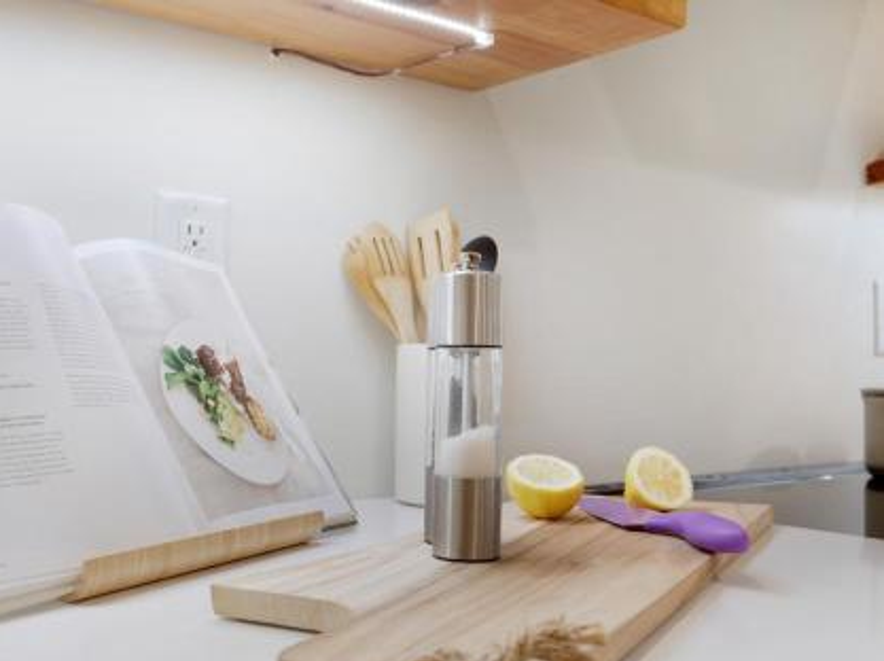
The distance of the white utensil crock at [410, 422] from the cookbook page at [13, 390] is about 43.2 cm.
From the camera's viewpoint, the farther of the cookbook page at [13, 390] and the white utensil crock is the white utensil crock.
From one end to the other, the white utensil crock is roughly 14.2 cm.
